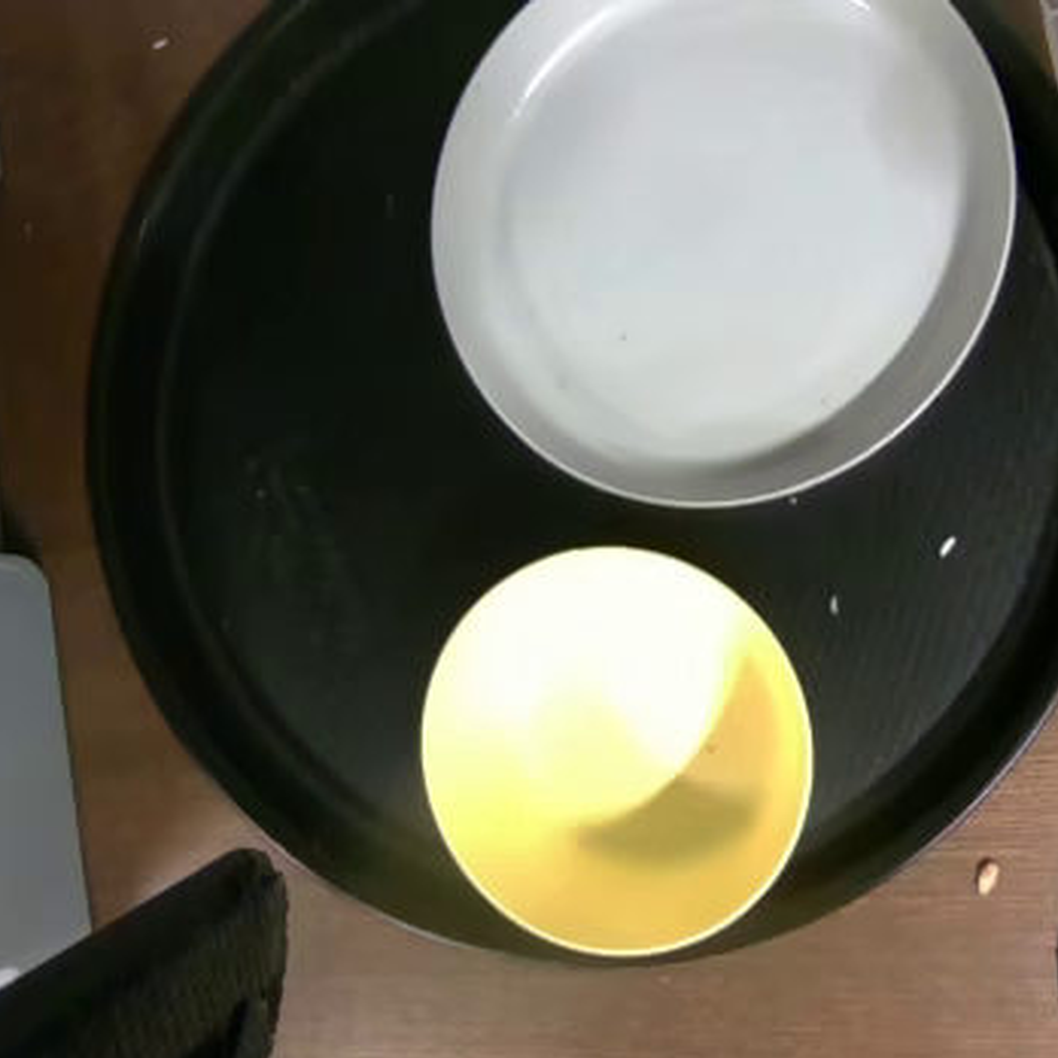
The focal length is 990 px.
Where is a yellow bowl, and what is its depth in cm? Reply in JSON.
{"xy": [618, 715], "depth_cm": 32.7}
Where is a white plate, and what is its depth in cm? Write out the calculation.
Position in the image: (725, 196)
Opposite edges: (433, 252), (1007, 252)
Apparent size = 1007 − 433 = 574 px
Real size ≈ 18.4 cm
Distance from the camera = focal length × real size ÷ apparent size = 990 × 18.4 ÷ 574 = 31.7 cm
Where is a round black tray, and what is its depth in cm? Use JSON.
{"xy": [326, 500], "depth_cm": 36.3}
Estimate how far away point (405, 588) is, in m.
0.355
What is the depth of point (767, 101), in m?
0.321
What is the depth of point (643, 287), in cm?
33.2
